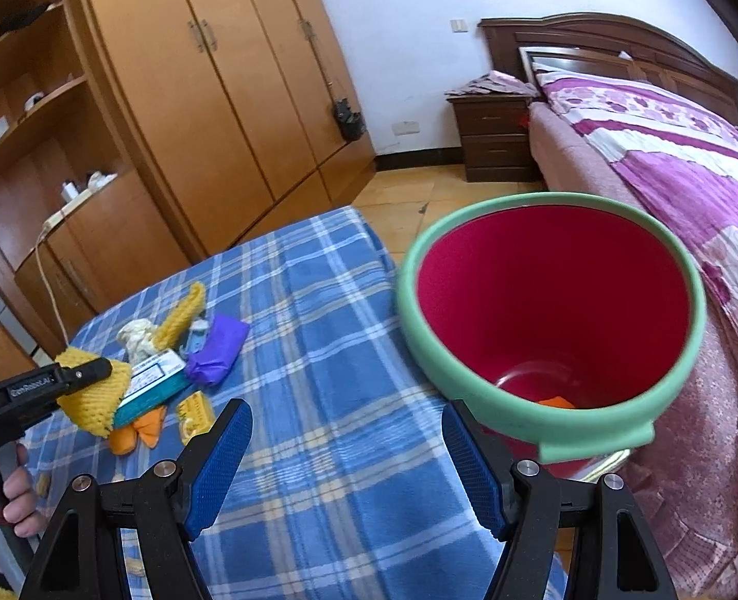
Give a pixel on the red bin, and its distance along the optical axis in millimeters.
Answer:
(558, 318), 333 millimeters

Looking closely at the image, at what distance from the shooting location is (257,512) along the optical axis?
5.85 inches

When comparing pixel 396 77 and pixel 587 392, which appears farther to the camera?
pixel 396 77

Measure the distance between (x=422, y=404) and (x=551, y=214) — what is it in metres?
0.235

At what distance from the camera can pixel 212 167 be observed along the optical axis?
0.882 meters

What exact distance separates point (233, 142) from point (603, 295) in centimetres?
112.7

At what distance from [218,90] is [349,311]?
3.485 ft

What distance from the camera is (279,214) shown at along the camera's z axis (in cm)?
121.8

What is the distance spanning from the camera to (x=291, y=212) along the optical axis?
1.286 m

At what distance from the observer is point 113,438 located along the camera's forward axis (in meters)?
0.186

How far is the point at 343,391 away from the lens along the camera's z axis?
0.203 m

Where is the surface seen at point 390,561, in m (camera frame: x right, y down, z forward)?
(0.013, 0.126, 0.116)

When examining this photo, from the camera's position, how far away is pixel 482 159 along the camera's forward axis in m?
1.583

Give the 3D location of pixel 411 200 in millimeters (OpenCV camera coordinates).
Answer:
(239, -548, 1693)

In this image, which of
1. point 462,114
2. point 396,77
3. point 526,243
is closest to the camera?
point 526,243

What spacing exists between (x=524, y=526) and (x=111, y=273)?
98.2cm

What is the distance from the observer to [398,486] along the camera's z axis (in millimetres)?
147

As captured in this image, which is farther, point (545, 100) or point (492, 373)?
point (545, 100)
